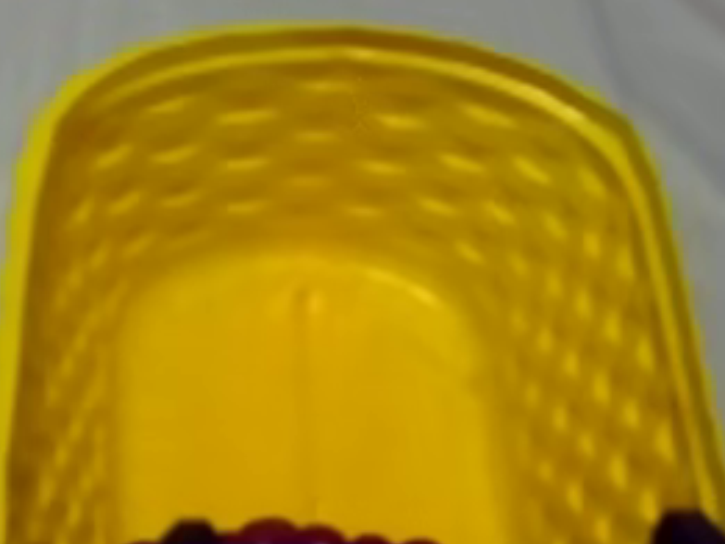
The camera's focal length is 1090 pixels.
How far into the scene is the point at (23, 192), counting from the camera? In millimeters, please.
259 millimeters.
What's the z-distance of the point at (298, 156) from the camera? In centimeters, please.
34.8 centimeters.
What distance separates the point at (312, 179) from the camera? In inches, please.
14.1 inches.
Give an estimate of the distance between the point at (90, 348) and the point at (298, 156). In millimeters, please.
90 millimeters.
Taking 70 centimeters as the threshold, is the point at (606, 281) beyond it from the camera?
Nope.
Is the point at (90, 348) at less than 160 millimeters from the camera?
Nope.
